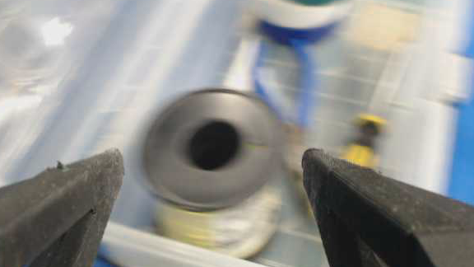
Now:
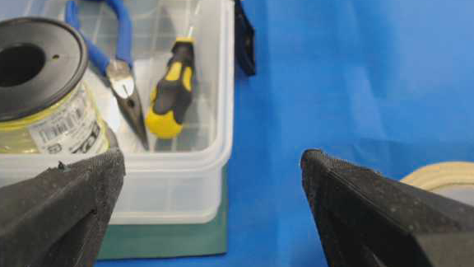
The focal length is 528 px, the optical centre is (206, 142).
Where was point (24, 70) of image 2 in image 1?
[214, 143]
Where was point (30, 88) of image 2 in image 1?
[222, 178]
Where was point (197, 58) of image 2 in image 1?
[387, 147]
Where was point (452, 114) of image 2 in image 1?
out of view
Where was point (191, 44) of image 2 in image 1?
[381, 126]
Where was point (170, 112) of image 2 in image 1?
hidden
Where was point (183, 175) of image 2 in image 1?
out of view
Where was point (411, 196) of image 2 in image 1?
on the gripper
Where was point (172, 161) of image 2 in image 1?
out of view
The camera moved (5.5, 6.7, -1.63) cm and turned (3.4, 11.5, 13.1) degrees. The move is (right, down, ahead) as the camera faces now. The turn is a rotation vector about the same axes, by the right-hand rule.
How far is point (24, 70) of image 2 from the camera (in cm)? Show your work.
Same point in image 1: (214, 143)
Lens distortion: small
Without the rotation = (214, 143) rotated by (-3.4, -11.5, -13.1) degrees = (111, 185)
Shift in y = 185 - 70 = 115 px
Pixels from centre = 185 - 142 = 43 px
Depth = (focal length * move down - pixels from centre * move ahead) / shift = (528 * 6.7 - 43 * (-1.63)) / 115 = (3537.6 - (-70.09)) / 115 = 3607.69 / 115 = 31.4 cm
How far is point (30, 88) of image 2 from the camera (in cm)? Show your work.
Same point in image 1: (222, 178)
Lens distortion: small
Without the rotation = (222, 178) rotated by (-3.4, -11.5, -13.1) degrees = (127, 218)
Shift in y = 218 - 88 = 130 px
Pixels from centre = 218 - 142 = 76 px
Depth = (focal length * move down - pixels from centre * move ahead) / shift = (528 * 6.7 - 76 * (-1.63)) / 130 = (3537.6 - (-123.88)) / 130 = 3661.48 / 130 = 28.2 cm
